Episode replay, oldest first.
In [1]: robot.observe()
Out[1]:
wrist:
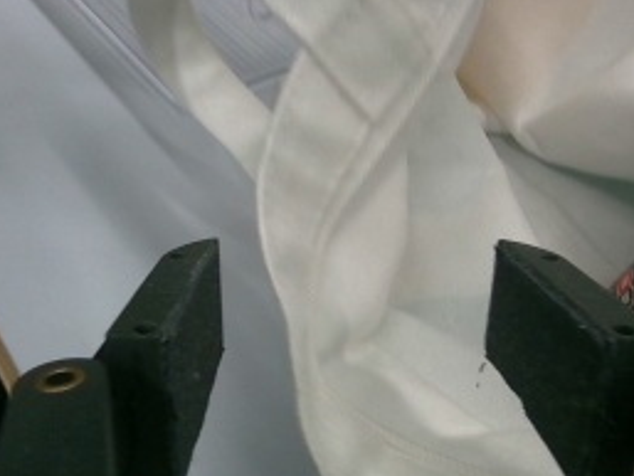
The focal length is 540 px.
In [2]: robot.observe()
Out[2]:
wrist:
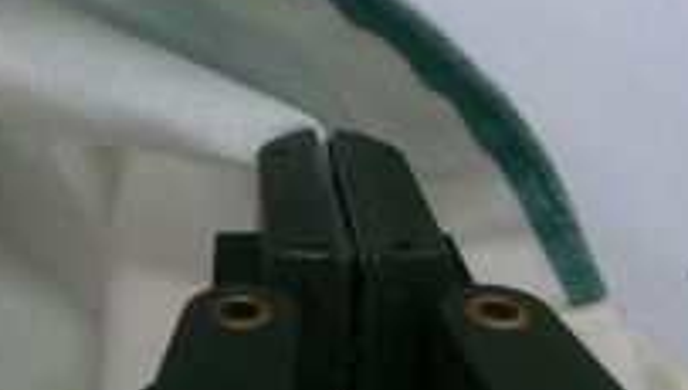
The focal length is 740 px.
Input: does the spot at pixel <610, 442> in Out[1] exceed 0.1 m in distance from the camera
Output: No
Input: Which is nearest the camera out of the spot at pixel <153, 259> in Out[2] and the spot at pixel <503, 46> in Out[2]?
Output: spot at pixel <153, 259> in Out[2]
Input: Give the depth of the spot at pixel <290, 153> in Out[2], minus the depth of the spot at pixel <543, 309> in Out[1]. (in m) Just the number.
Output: 0.031
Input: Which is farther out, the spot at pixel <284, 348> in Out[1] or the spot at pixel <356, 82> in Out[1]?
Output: spot at pixel <284, 348> in Out[1]
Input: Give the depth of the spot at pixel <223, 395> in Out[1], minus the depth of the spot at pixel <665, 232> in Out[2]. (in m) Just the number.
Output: -0.050
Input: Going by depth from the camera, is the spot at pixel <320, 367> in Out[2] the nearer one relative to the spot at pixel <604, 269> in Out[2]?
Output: Yes
